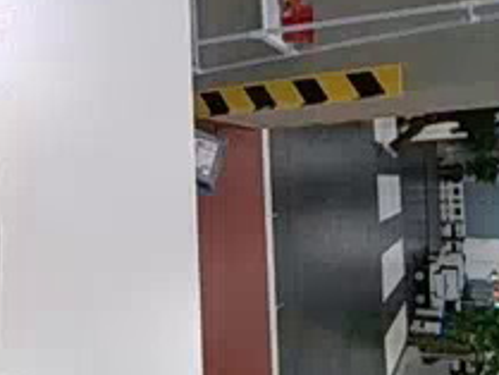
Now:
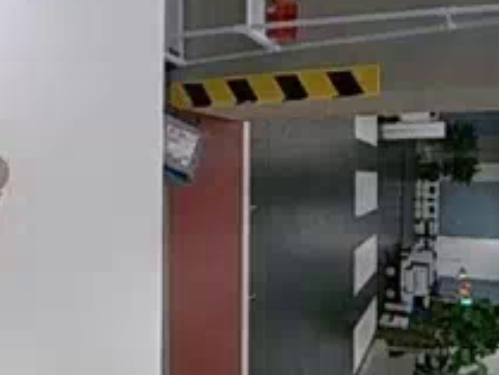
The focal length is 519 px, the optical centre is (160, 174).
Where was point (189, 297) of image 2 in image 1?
[216, 309]
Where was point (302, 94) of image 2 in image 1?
[321, 97]
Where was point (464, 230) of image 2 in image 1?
[492, 231]
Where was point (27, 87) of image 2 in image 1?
[55, 83]
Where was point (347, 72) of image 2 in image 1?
[368, 73]
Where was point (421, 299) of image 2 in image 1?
[452, 304]
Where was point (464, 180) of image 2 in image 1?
[488, 180]
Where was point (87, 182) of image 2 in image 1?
[119, 184]
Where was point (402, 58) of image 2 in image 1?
[423, 55]
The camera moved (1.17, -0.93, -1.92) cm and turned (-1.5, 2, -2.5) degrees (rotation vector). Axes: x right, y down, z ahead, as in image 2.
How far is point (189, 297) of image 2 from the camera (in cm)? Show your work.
Same point in image 1: (216, 309)
Lens distortion: small
With the camera's turn undone = (216, 309) rotated by (1.5, -2, 2.5) degrees = (192, 296)
Disparity in x = 192 − 189 = 3 px, too small to triangulate
Estimated depth ≈ 229.2 cm
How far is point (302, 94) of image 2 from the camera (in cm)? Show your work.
Same point in image 1: (321, 97)
Lens distortion: small
With the camera's turn undone = (321, 97) rotated by (1.5, -2, 2.5) degrees = (305, 91)
Disparity in x = 305 − 302 = 3 px, too small to triangulate
Estimated depth ≈ 187.1 cm
